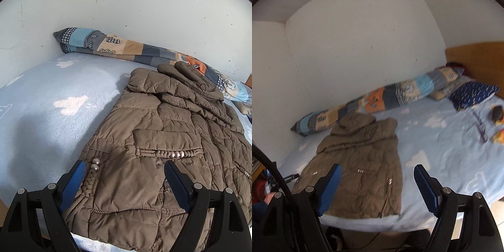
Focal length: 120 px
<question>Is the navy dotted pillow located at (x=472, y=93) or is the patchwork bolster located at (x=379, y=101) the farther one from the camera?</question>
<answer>patchwork bolster</answer>
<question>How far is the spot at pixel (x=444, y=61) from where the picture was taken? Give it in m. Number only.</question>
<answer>1.146</answer>
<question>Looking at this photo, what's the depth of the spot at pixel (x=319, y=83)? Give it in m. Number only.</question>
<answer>1.405</answer>
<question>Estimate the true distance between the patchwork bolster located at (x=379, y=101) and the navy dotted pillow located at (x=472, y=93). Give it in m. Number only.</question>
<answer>0.726</answer>
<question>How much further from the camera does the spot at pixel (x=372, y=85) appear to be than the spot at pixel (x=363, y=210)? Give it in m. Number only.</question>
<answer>1.101</answer>
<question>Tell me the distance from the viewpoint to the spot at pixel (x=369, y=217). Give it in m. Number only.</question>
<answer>0.270</answer>
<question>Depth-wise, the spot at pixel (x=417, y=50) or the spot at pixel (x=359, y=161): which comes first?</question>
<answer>spot at pixel (x=359, y=161)</answer>
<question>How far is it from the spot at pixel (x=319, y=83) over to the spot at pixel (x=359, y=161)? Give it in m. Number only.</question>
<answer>1.380</answer>
